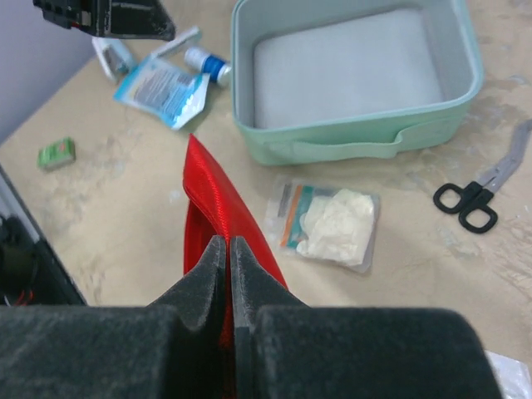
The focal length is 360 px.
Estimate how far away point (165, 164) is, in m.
0.514
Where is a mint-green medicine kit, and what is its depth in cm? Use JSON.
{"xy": [358, 71], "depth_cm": 47.1}
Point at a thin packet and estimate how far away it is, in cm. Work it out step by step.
Location: (322, 218)
Edge pixels: (266, 212), (374, 235)
Apparent size = sqrt((374 - 266)^2 + (235 - 212)^2) = 110 px
Real size: about 12.7 cm
Distance = focal length * real size / apparent size = 360 * 12.7 / 110 = 41.6 cm
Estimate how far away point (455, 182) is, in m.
0.393
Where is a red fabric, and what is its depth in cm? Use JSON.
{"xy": [219, 216], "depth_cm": 15.9}
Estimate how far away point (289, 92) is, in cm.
49.1
